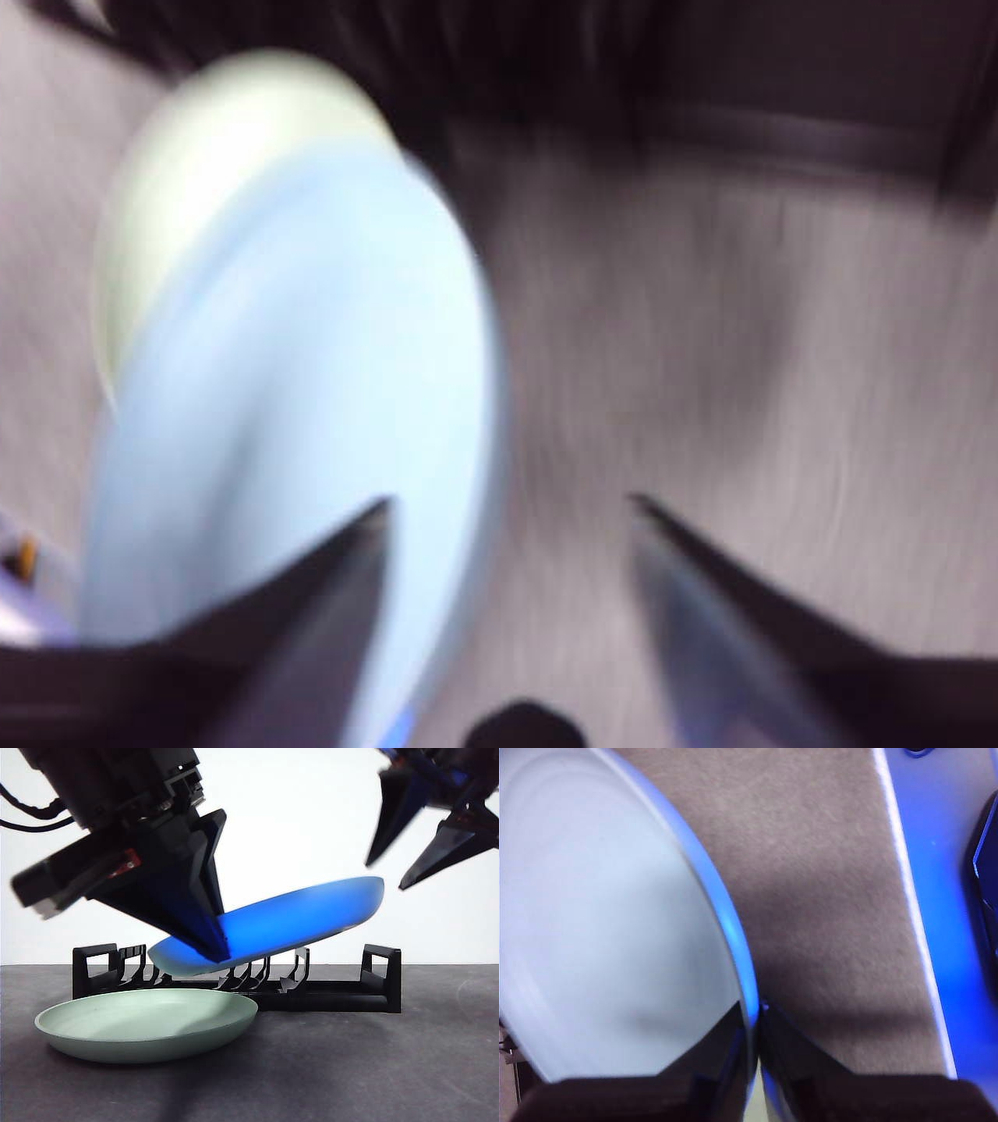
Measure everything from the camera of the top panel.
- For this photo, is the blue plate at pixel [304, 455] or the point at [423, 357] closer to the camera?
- the point at [423, 357]
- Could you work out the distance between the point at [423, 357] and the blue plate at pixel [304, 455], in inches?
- 2.3 in
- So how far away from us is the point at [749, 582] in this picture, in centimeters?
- 9.7 cm
